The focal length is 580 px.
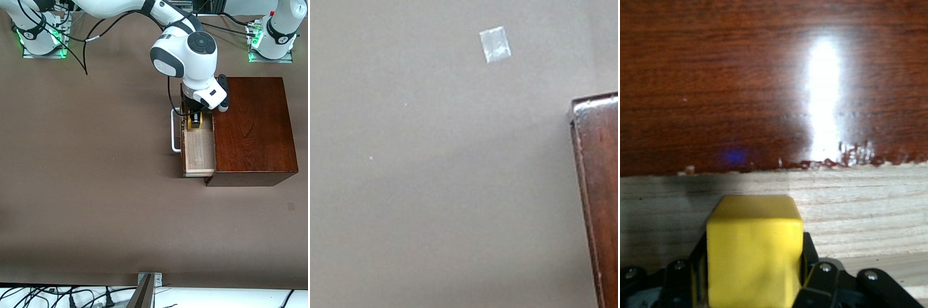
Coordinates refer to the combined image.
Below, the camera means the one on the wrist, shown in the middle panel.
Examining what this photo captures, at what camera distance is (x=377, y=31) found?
1.952 feet

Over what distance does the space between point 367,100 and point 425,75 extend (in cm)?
6.3

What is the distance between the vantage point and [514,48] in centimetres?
57.5

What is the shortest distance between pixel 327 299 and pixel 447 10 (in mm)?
318

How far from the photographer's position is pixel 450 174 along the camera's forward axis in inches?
23.12

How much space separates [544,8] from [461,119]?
0.437 ft

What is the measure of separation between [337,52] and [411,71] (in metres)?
0.076

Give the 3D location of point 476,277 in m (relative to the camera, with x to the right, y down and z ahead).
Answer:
(0.012, 0.127, 0.586)

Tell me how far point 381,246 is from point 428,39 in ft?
0.694

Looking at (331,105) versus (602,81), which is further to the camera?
(331,105)

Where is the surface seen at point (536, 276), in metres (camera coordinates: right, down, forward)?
(0.074, 0.124, 0.576)

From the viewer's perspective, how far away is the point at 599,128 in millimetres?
359

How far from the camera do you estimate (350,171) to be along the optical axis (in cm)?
60.3

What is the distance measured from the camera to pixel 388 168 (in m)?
0.597

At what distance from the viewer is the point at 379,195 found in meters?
0.599

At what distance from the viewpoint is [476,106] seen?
582 mm

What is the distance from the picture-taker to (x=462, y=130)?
23.01 inches

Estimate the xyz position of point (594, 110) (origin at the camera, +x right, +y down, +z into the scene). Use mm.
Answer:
(82, -27, 359)

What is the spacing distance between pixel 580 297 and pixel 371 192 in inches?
9.34
